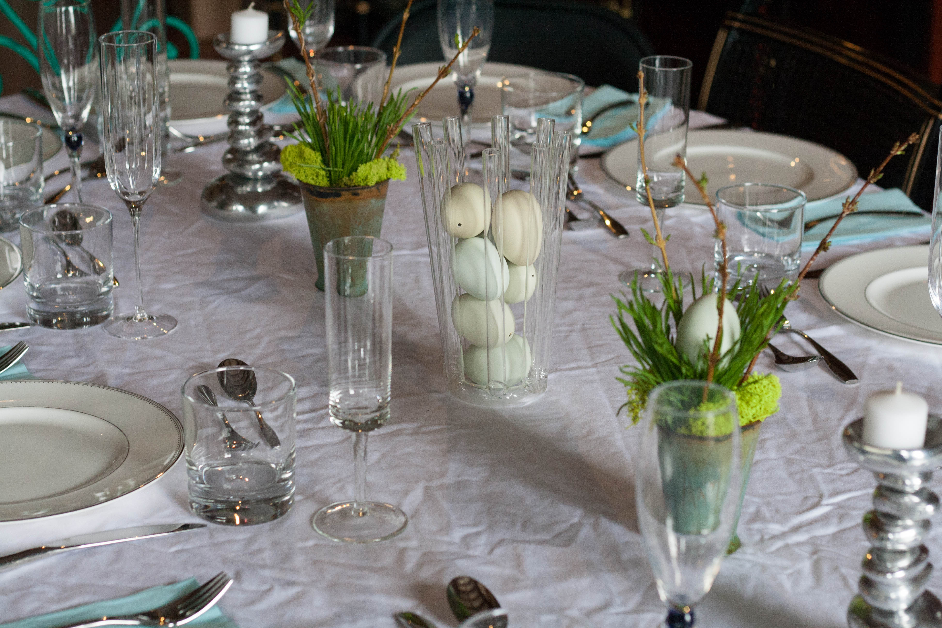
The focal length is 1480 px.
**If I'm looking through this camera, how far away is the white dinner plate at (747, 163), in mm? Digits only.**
1612

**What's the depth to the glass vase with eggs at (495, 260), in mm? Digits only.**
1075

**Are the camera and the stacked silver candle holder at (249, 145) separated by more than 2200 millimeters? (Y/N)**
N

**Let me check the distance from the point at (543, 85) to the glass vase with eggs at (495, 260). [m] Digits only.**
0.468

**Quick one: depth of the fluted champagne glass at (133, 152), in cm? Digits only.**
120.7

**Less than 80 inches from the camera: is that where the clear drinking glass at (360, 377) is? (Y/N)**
Y

